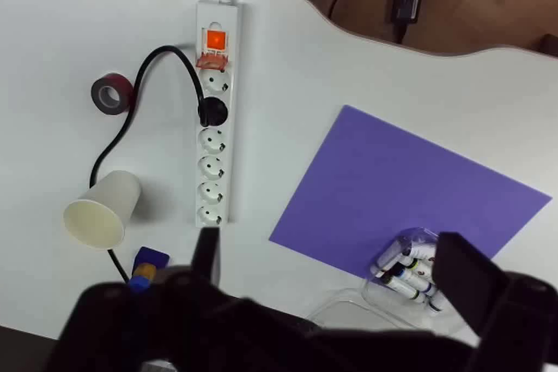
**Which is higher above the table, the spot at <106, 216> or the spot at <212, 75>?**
It's the spot at <106, 216>.

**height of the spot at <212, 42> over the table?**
Its height is 40mm.

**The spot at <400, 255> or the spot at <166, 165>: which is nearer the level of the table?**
The spot at <166, 165> is lower.

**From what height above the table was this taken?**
It's 523mm up.

